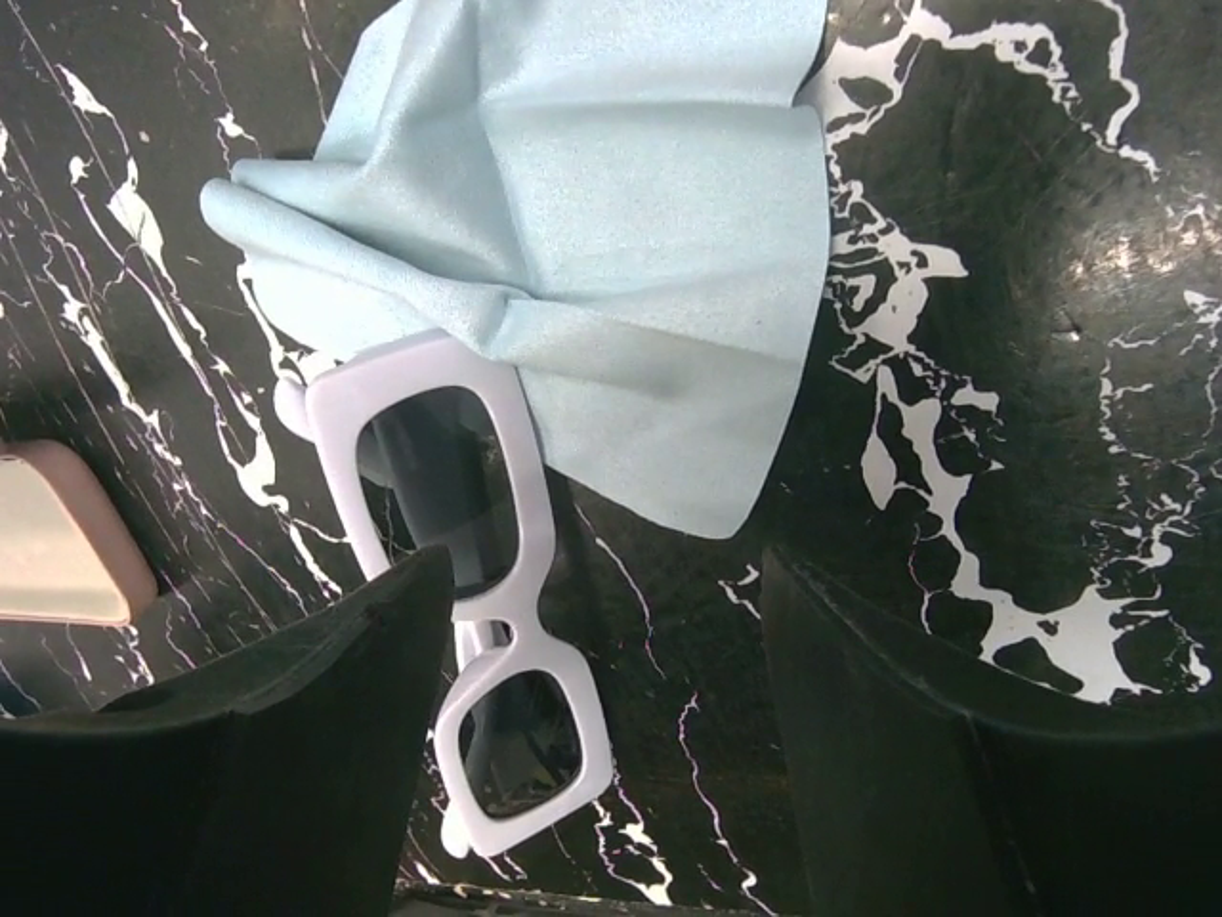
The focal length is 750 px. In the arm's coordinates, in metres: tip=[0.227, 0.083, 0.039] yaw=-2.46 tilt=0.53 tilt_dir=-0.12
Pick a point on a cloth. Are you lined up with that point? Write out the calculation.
Cloth: at (573, 230)
Where the gripper would land: (649, 502)
Gap right in the picture ≈ -0.017 m
Gap up in the picture ≈ 0.059 m
Picture right, in the arm's axes = (cos(yaw), sin(yaw)) = (cos(-2.46), sin(-2.46)) = (-0.777, -0.630)
Picture up, in the arm's axes = (-sin(yaw), cos(yaw)) = (0.630, -0.777)
Move = gap right × picture right + gap up × picture up = -0.017 × (-0.777, -0.630) + 0.059 × (0.630, -0.777) = (0.050, -0.035) m
Goal = tip + move = (0.227, 0.083) + (0.050, -0.035) = (0.277, 0.048) m
Distance to move = √(0.050² + (-0.035)²) = 0.061 m
Lined up (within 0.02 m)? 0.061 ≥ 0.02, so no
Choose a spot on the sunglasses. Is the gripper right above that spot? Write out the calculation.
Sunglasses: at (470, 616)
Where the gripper would land: (649, 502)
Gap right in the picture ≈ -0.036 m
Gap up in the picture ≈ -0.027 m
Picture right, in the arm's axes = (cos(yaw), sin(yaw)) = (cos(-2.46), sin(-2.46)) = (-0.777, -0.630)
Picture up, in the arm's axes = (-sin(yaw), cos(yaw)) = (0.630, -0.777)
Move = gap right × picture right + gap up × picture up = -0.036 × (-0.777, -0.630) + (-0.027) × (0.630, -0.777) = (0.011, 0.044) m
Goal = tip + move = (0.227, 0.083) + (0.011, 0.044) = (0.238, 0.127) m
Distance to move = √(0.011² + 0.044²) = 0.045 m
Lined up (within 0.02 m)? 0.045 ≥ 0.02, so no
